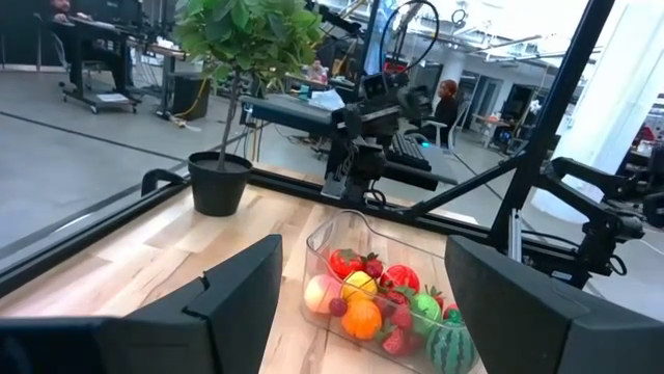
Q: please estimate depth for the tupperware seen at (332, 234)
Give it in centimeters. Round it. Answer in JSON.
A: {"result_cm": 54}
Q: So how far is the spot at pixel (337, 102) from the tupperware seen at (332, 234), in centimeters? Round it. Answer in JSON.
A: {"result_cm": 90}
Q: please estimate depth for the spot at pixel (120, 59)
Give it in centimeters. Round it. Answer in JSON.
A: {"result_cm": 379}
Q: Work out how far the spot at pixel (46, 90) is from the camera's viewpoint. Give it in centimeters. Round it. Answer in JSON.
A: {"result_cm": 360}
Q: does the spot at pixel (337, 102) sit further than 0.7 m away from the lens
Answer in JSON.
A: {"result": true}
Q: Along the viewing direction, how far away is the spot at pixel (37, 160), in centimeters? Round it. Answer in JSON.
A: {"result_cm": 230}
